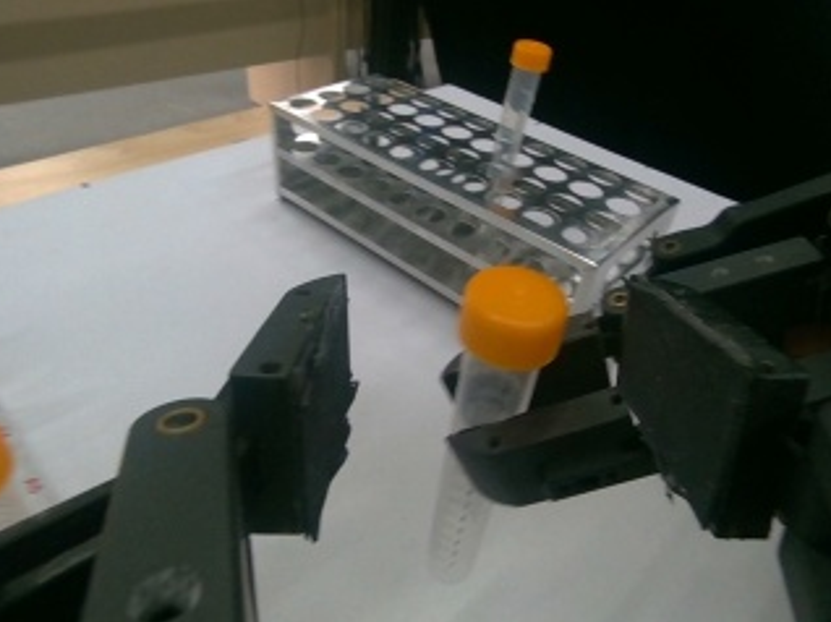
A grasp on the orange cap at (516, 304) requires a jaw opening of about two centimetres.
